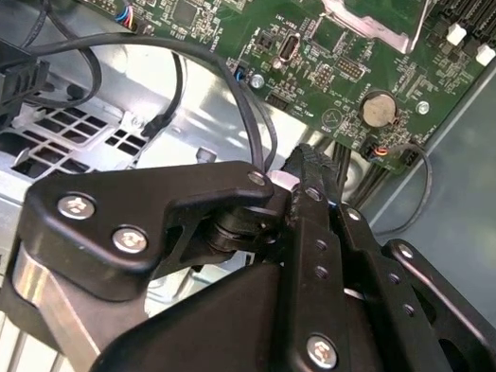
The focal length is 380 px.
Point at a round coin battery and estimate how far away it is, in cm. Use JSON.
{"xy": [379, 109], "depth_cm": 22.1}
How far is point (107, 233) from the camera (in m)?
0.07
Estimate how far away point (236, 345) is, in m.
0.06
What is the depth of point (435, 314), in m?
0.10
